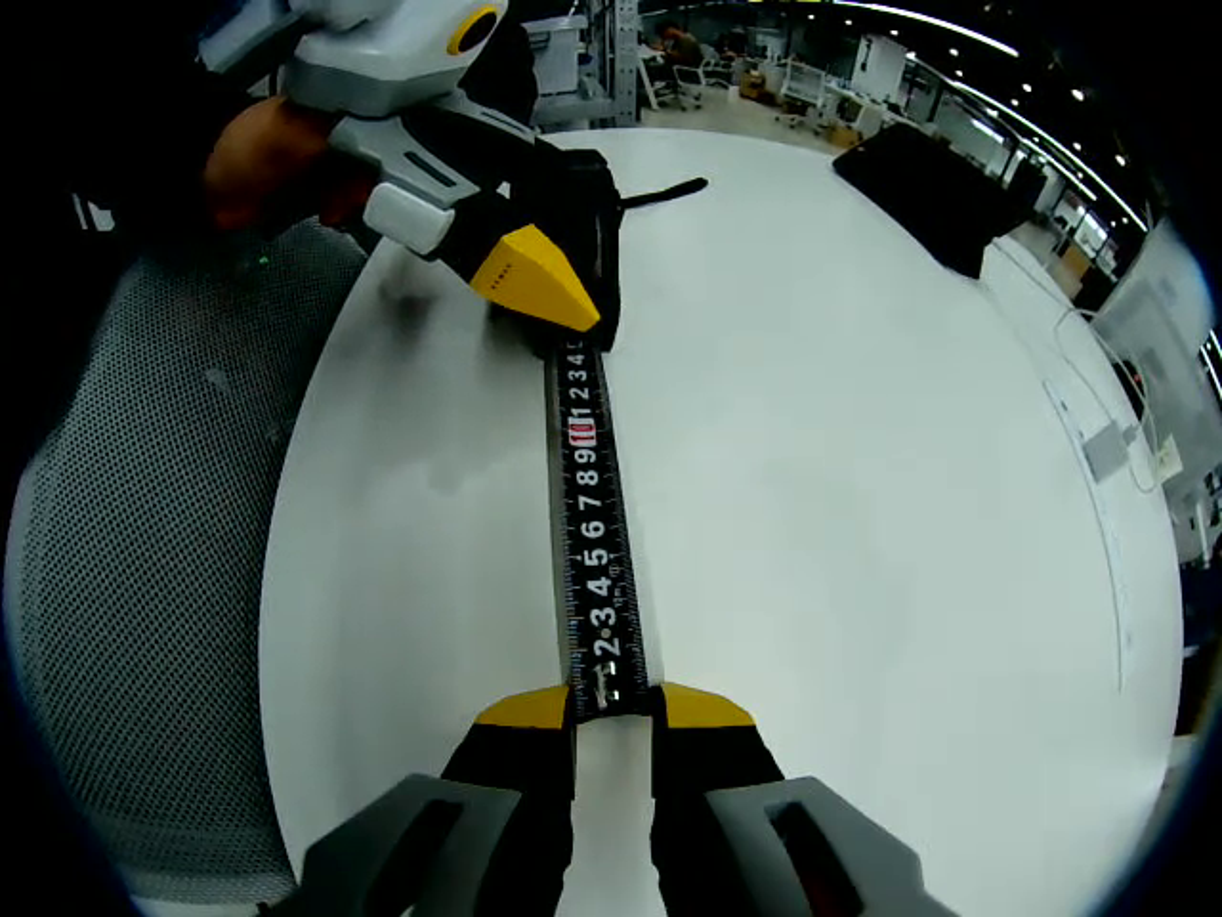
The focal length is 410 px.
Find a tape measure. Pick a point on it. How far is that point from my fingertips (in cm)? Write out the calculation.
Where the fingertips would meet: at (626, 669), depth ≈ 12.5 cm
Tape measure: at (600, 616), depth ≈ 11.7 cm
Ahead = object depth - fingertip depth = 11.7 - 12.5 = -0.8 cm
Right of the fingertips ≈ -0.8 cm
Down from the fingertips ≈ -2.2 cm
Total distance = √(ahead² + right² + down²) = √((-0.8)² + (-0.8)² + (-2.2)²) = 2.5 cm
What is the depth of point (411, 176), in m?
0.10
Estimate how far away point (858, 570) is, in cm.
14.0
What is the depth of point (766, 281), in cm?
20.6
